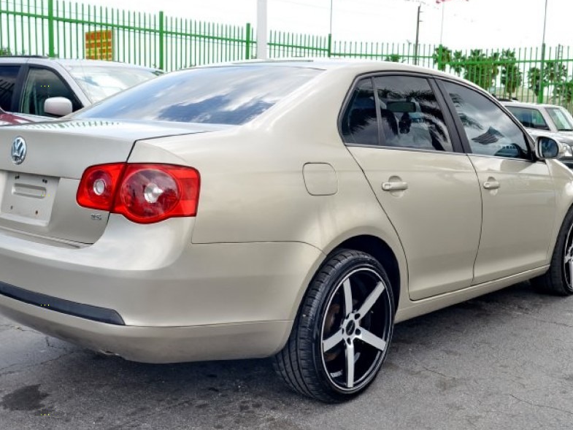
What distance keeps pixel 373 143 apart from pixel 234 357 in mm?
1268

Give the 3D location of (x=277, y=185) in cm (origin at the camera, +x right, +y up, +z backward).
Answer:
(-4, 12, -299)

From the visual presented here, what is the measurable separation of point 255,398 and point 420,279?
3.50ft

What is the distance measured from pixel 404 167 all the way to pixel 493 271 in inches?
45.4

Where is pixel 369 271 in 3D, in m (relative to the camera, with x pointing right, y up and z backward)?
(0.38, -0.26, -3.41)

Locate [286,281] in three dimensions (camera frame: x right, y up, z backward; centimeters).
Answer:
(0, -27, -299)

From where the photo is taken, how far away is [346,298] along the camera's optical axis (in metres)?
3.32

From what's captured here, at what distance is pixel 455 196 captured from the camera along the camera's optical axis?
3979 millimetres

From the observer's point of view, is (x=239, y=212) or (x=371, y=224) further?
(x=371, y=224)

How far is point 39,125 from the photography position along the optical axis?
3.32m

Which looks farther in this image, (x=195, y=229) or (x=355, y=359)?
(x=355, y=359)

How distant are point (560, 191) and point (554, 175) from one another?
13 centimetres

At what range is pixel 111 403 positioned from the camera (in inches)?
130

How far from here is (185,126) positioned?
316cm

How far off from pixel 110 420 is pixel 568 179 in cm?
372

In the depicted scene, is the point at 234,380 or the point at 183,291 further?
the point at 234,380

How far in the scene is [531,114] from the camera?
505 inches

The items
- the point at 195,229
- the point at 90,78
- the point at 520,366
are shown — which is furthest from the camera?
the point at 90,78

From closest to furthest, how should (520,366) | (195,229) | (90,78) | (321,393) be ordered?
(195,229)
(321,393)
(520,366)
(90,78)

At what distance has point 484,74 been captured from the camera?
17.5 meters

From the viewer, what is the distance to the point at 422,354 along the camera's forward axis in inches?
161

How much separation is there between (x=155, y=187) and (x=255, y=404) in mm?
1192

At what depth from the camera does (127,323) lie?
268 cm
